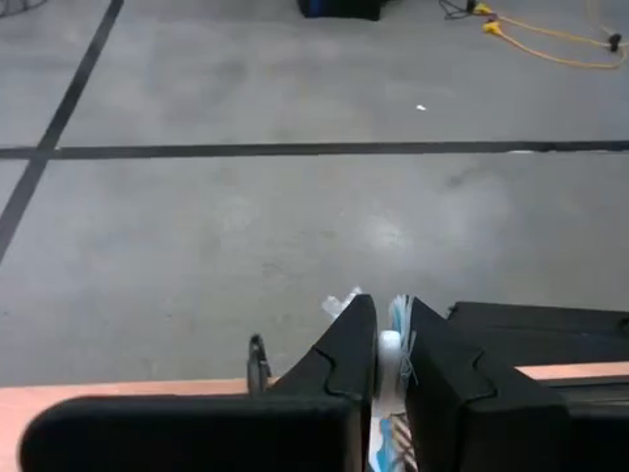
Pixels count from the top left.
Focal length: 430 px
Please give distance of the white-and-blue toothbrush at pixel (388, 344) from pixel (261, 68). (in m) Leave out the unit.
Answer:
2.21
In this picture, how far from the camera is pixel (218, 102) in m? Leave out the unit.
Answer:
1.96
closer one? pixel (485, 117) / the white-and-blue toothbrush at pixel (388, 344)
Answer:
white-and-blue toothbrush at pixel (388, 344)
How far off is pixel (243, 22) from whoever took this picture in m? Leave out the unit.
Answer:
2.38
Tell me how far into the scene pixel (53, 361) sits, measured from the camera. (in m) Leave out the unit.
Answer:
1.24
